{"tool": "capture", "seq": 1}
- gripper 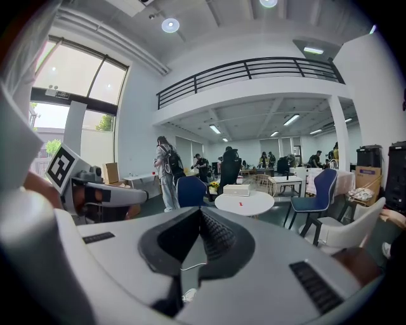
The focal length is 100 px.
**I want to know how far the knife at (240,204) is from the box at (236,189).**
Approximately 0.18 meters

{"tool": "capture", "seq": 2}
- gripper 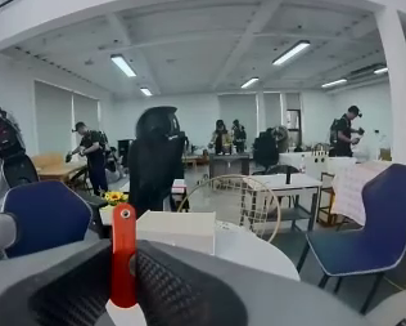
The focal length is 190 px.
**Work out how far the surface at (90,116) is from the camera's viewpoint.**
Approximately 4.57 meters

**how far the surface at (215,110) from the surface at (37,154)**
Approximately 4.65 meters

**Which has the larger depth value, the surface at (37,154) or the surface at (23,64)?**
The surface at (37,154)

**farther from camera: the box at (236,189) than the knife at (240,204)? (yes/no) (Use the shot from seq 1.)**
Yes

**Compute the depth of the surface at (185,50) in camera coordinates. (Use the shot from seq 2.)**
Approximately 3.58 meters

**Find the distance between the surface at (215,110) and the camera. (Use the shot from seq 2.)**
Approximately 5.58 meters

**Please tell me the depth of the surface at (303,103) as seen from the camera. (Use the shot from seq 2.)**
Approximately 5.44 meters

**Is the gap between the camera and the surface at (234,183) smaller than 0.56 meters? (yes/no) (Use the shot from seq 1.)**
No

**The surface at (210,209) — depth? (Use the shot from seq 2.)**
Approximately 3.26 meters

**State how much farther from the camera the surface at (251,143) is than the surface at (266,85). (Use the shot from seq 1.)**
Approximately 3.53 meters

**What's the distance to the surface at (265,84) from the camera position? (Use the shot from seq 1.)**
Approximately 1.55 meters

